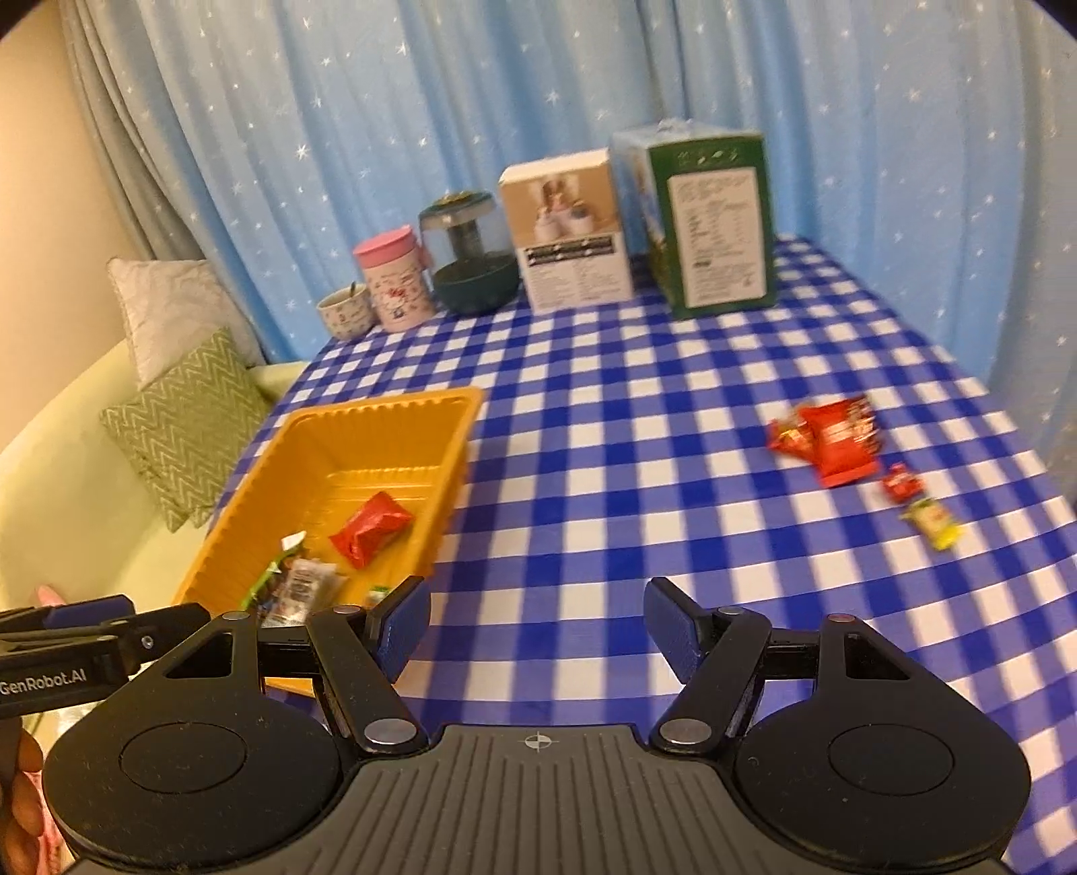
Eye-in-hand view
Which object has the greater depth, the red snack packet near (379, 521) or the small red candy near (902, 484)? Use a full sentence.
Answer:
Of the red snack packet near (379, 521) and the small red candy near (902, 484), the one sitting further away is the red snack packet.
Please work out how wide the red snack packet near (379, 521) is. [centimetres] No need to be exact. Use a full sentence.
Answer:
For the red snack packet near (379, 521), the width is 4 centimetres.
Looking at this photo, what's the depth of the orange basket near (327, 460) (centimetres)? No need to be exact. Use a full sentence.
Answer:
The depth of the orange basket near (327, 460) is 48 centimetres.
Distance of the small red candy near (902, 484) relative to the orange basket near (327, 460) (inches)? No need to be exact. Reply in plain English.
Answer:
Straight-line distance, the orange basket near (327, 460) to the small red candy near (902, 484): 20 inches.
